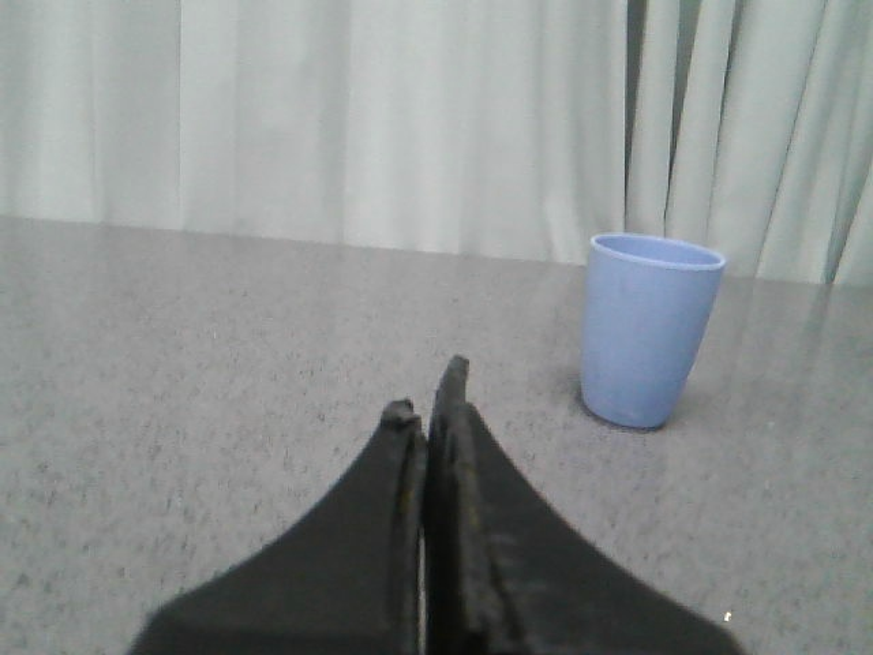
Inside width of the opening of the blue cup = 7.3 centimetres
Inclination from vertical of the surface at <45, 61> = 1°
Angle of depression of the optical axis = 20°
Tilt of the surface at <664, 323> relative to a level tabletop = 84°
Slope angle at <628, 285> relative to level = 86°
